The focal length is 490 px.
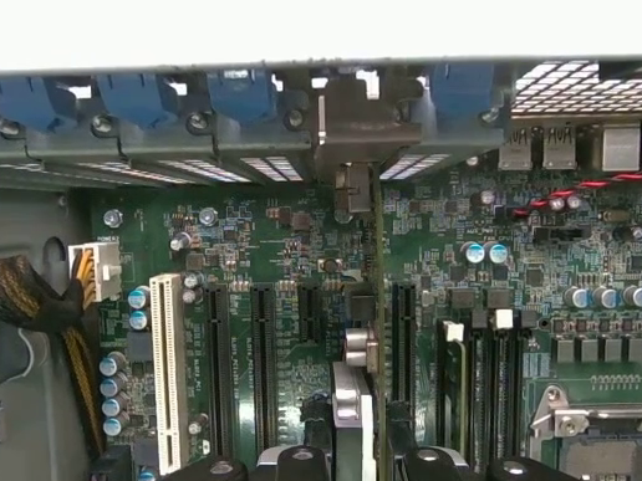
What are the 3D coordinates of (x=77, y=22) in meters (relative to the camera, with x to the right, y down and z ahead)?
(-0.030, -0.027, 0.062)

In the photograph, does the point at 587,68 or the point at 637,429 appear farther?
the point at 637,429

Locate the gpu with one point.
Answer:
(357, 418)

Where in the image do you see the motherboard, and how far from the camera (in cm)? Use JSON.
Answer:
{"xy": [254, 262], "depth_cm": 21.5}

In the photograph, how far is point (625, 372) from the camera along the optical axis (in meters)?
0.21

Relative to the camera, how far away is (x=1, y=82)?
0.09 m

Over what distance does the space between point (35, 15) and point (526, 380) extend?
0.715 feet

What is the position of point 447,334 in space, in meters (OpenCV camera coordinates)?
(0.051, 0.038, 0.196)

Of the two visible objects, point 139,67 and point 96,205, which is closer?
point 139,67

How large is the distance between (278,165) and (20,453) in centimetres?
14.1

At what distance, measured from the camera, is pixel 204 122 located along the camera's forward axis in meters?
0.10

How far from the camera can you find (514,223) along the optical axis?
211 mm

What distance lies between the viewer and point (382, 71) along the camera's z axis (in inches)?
4.00

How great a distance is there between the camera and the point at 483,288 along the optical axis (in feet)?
0.70

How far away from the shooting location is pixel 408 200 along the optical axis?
212mm

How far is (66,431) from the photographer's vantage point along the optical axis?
202 millimetres

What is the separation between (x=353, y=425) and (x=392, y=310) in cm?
8.0

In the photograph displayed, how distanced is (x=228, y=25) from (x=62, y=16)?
21 millimetres

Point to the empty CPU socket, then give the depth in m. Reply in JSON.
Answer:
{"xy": [617, 450], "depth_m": 0.213}

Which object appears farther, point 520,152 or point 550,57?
point 520,152
